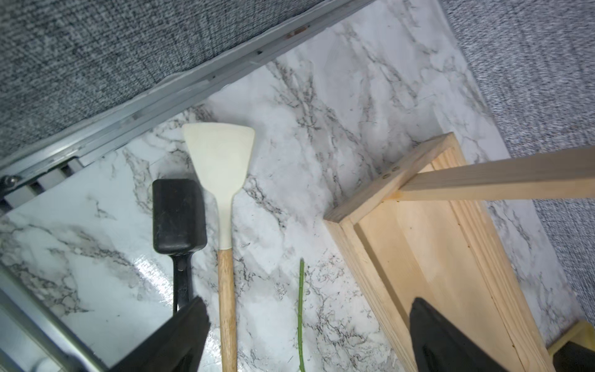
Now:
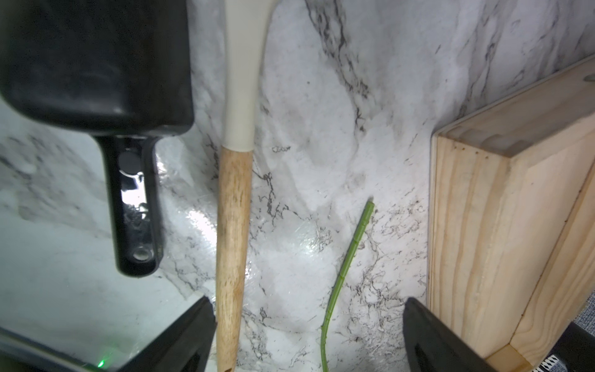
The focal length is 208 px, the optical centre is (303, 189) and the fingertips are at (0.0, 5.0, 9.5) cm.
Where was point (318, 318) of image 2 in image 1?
[295, 358]
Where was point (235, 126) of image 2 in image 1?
[223, 239]
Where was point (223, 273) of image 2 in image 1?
[222, 315]
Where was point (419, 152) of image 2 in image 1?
[320, 229]
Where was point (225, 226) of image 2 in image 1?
[221, 286]
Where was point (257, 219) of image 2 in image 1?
[239, 283]
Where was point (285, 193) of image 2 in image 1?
[252, 266]
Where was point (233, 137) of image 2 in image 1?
[222, 244]
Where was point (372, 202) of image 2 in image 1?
[303, 261]
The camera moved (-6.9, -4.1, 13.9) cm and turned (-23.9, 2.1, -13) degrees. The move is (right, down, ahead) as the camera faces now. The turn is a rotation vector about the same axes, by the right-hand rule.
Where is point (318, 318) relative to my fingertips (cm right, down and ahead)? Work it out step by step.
Same point in image 1: (295, 358)
Lens distortion: small
With the camera's turn undone = (295, 358) rotated by (23.9, -2.1, 13) degrees = (268, 241)
Shift in y = 241 − 318 = -77 px
Pixels from centre = 241 − 189 = 52 px
Depth = (focal length × move down − pixels from centre × move ahead) ÷ shift = (208 × (-4.1) − 52 × 13.9) ÷ (-77) = (-852.8 − 722.8) ÷ (-77) = -1575.6 ÷ (-77) = 20.5 cm
Right of the camera ≈ 1.4 cm
Down from the camera ≈ 11.9 cm
Offset = (right, down, depth) − fingertips = (1.4, 11.9, 20.5) − (0.0, 5.0, 9.5) = (1.4, 6.9, 11.0) cm
Would closing now pinch that exact spot? no
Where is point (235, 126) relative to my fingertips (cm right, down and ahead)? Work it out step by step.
Same point in image 1: (223, 239)
Lens distortion: small
With the camera's turn undone = (223, 239) rotated by (23.9, -2.1, 13) degrees = (214, 131)
Shift in x = 214 − 235 = -21 px
Pixels from centre = 214 − 303 = -89 px
Depth = (focal length × move right − pixels from centre × move ahead) ÷ shift = (208 × (-6.9) − (-89) × 13.9) ÷ (-21) = (-1435.2 − (-1237.1)) ÷ (-21) = -198.1 ÷ (-21) = 9.4 cm
Right of the camera ≈ -3.1 cm
Down from the camera ≈ -2.7 cm
Offset = (right, down, depth) − fingertips = (-3.1, -2.7, 9.4) − (0.0, 5.0, 9.5) = (-3.1, -7.7, -0.1) cm
Would closing now pinch that exact spot? no
